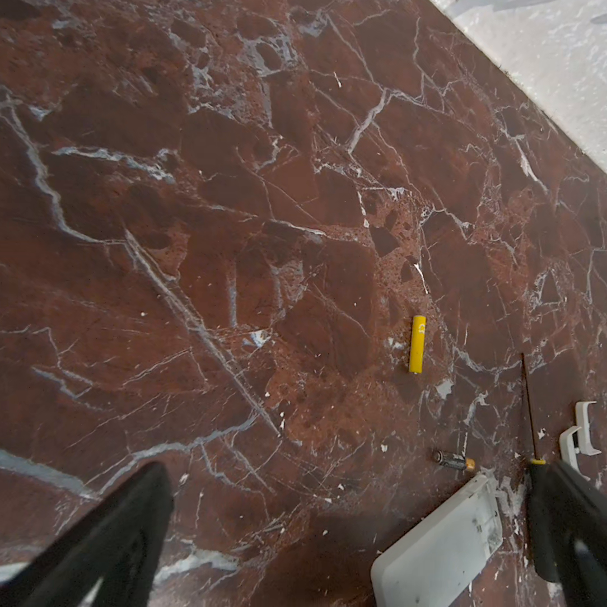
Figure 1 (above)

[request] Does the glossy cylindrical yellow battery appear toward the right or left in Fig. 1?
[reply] right
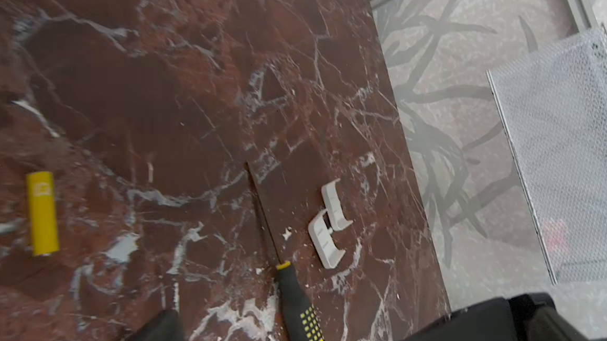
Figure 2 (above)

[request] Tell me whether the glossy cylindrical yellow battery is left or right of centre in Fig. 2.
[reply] left
